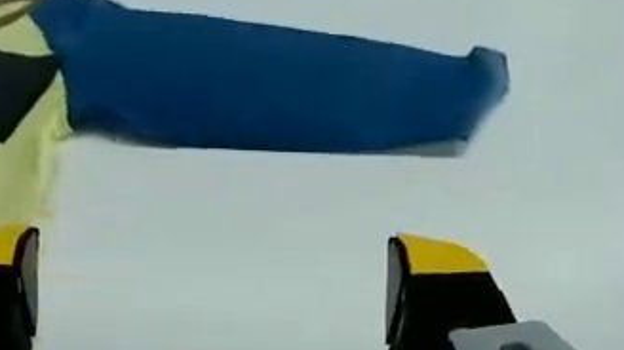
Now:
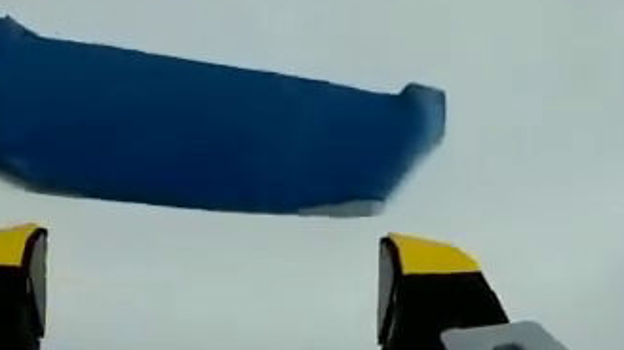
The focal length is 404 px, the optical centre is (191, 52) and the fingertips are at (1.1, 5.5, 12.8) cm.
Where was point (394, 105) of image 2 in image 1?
[463, 65]
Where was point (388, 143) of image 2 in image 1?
[459, 96]
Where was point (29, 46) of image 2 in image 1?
[114, 16]
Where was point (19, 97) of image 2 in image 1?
[111, 62]
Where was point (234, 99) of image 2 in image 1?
[318, 60]
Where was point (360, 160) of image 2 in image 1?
[436, 111]
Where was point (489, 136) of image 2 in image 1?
[547, 93]
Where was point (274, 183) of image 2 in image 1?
[363, 130]
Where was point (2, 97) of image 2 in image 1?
[92, 63]
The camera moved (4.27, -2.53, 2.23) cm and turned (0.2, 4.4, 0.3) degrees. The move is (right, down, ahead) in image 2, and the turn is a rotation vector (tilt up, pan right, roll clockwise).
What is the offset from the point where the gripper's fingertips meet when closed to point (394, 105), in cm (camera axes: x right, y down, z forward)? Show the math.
Match in image 1: (463, 65)
Lens distortion: too large to triangulate
Depth by eye ≈ 23.3 cm
Right of the camera ≈ 13.0 cm
Down from the camera ≈ 3.4 cm
From the fingertips = (right, down, depth) − fingertips = (13.0, 3.4, 23.3) − (1.1, 5.5, 12.8) = (11.9, -2.1, 10.5) cm
If I closed now, would that point be between the fingertips? no
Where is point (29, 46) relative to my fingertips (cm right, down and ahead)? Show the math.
Match in image 1: (114, 16)
Lens distortion: too large to triangulate
Depth by eye ≈ 33.6 cm
Right of the camera ≈ -14.3 cm
Down from the camera ≈ -0.5 cm
From the fingertips = (right, down, depth) − fingertips = (-14.3, -0.5, 33.6) − (1.1, 5.5, 12.8) = (-15.4, -6.0, 20.8) cm
If I closed now, would that point be between the fingertips? no
